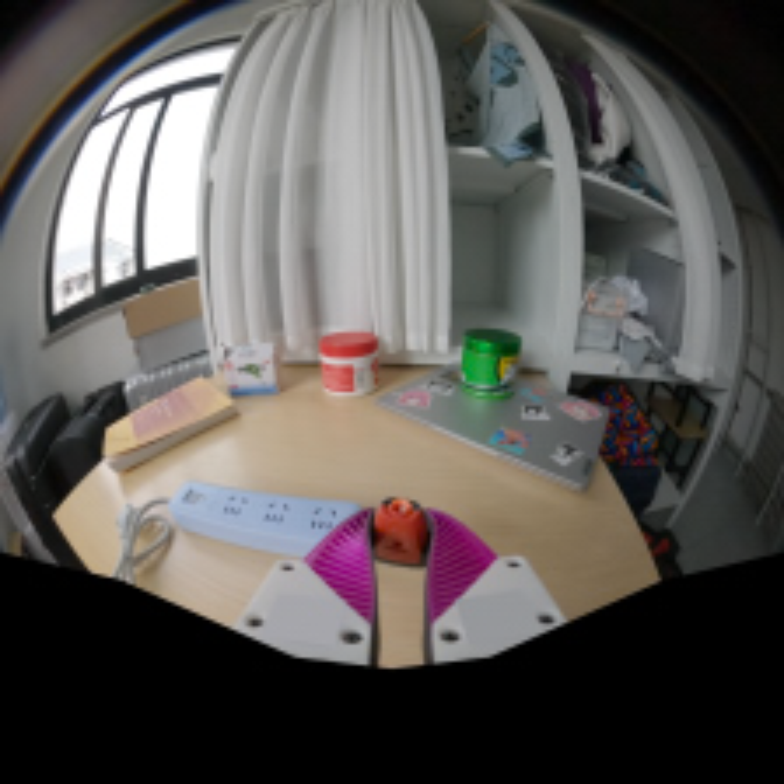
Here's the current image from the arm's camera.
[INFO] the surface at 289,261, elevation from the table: 223 millimetres
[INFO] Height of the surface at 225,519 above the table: 30 millimetres
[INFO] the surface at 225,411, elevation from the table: 16 millimetres
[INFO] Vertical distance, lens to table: 214 millimetres
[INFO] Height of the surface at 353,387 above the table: 19 millimetres
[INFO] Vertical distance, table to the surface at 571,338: 76 millimetres
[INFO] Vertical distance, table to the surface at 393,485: 0 millimetres
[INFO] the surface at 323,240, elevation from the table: 259 millimetres
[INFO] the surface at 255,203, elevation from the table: 354 millimetres
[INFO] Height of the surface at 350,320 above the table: 101 millimetres
